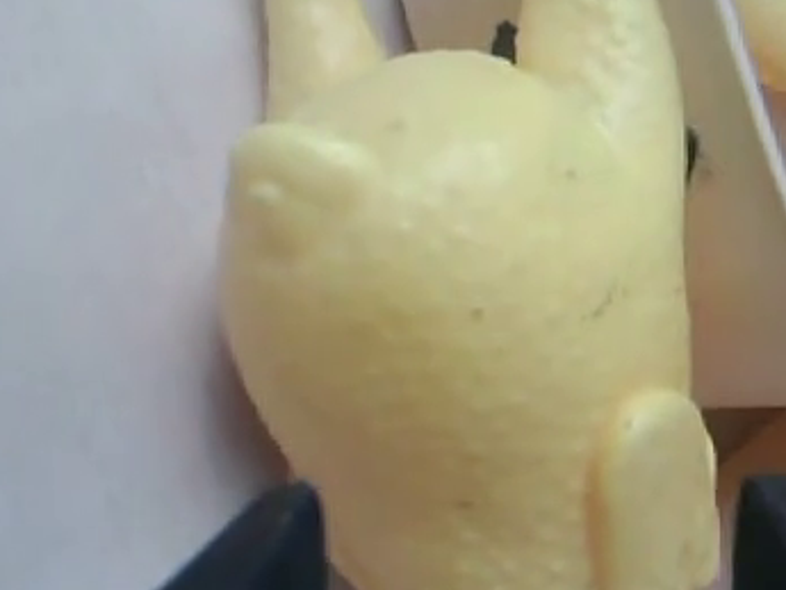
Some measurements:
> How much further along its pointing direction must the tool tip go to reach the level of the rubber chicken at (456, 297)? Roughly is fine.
6 centimetres.
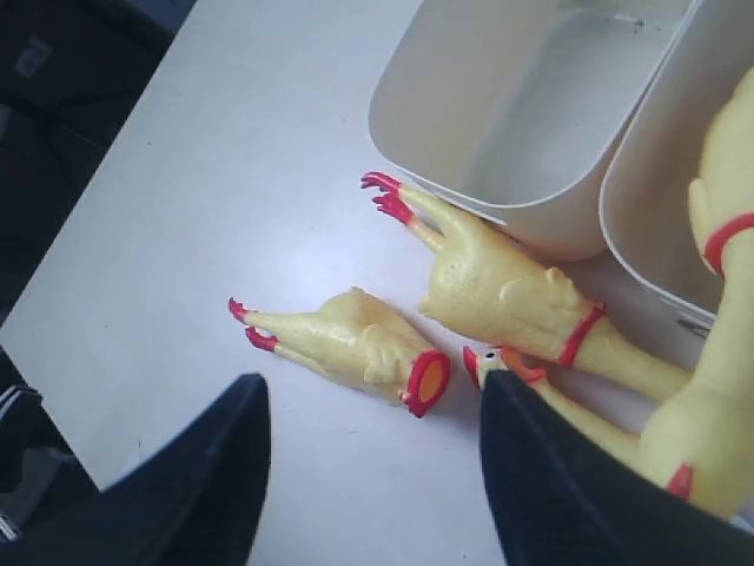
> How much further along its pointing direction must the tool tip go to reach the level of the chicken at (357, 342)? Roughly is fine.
30 centimetres.
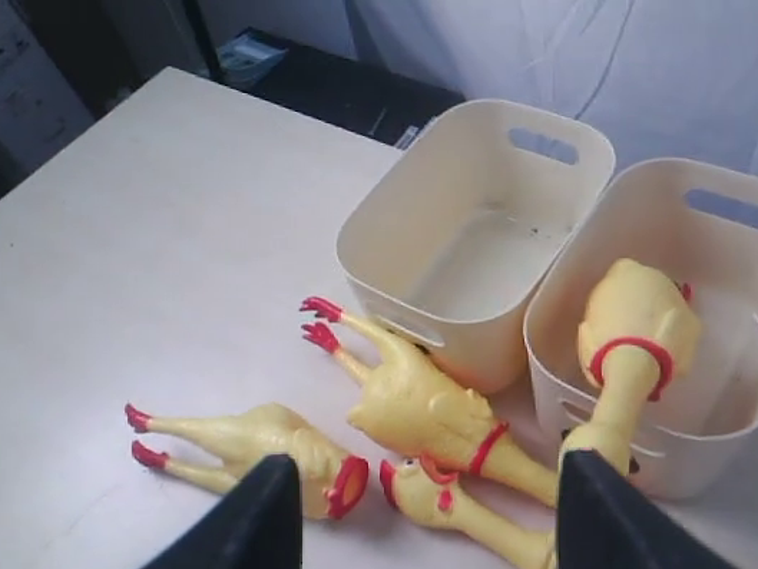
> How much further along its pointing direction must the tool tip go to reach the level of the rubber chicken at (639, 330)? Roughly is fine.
36 centimetres.
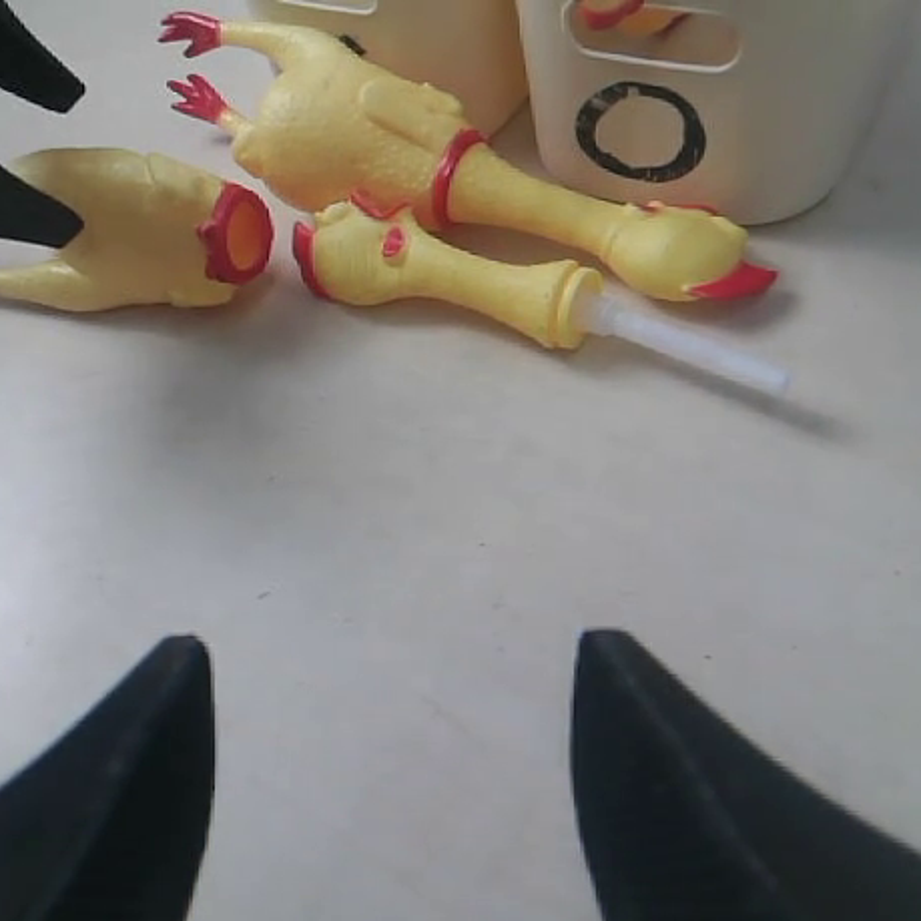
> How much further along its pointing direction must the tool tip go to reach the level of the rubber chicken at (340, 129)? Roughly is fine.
42 centimetres.
